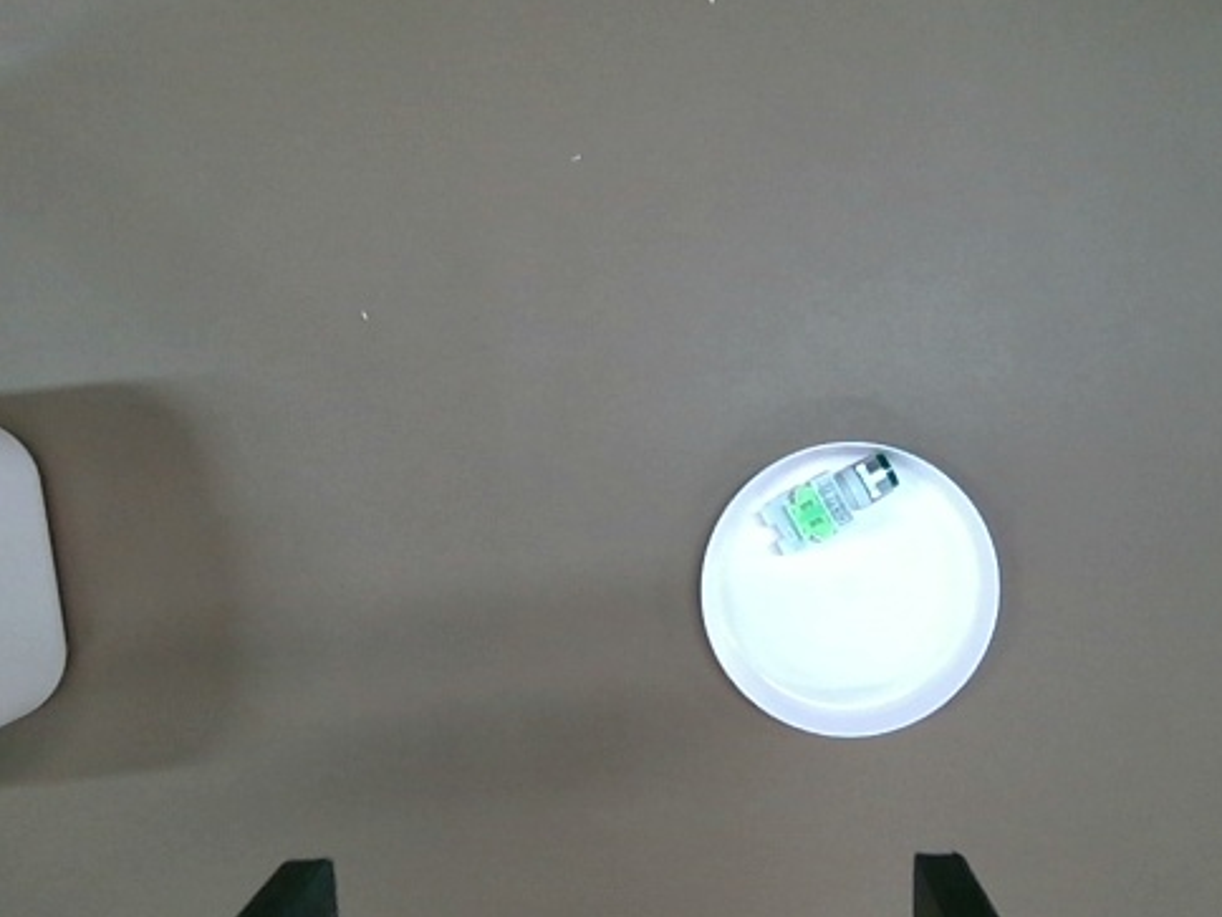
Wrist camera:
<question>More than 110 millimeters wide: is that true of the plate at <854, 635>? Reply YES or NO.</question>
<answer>YES</answer>
